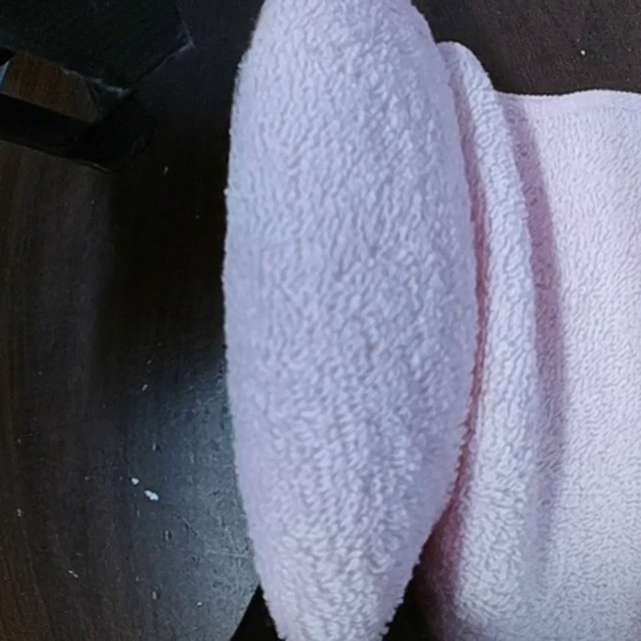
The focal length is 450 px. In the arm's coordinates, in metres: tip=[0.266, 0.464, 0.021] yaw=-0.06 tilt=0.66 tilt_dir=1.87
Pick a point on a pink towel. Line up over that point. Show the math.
Pink towel: at (488, 286)
Going straight down, the gripper lands at: (344, 547)
Error right in the image ≈ 0.035 m
Error up in the image ≈ 0.055 m
Image right, in the arm's axes = (cos(yaw), sin(yaw)) = (cos(-0.06), sin(-0.06)) = (0.998, -0.060)
Image up, in the arm's axes = (-sin(yaw), cos(yaw)) = (0.060, 0.998)
Move = error right × image right + error up × image up = 0.035 × (0.998, -0.060) + 0.055 × (0.060, 0.998) = (0.038, 0.053) m
Goal = tip + move = (0.266, 0.464) + (0.038, 0.053) = (0.304, 0.517) m
Length of the move = √(0.038² + 0.053²) = 0.065 m
Already lined up (within 0.02 m)? 0.065 ≥ 0.02, so no
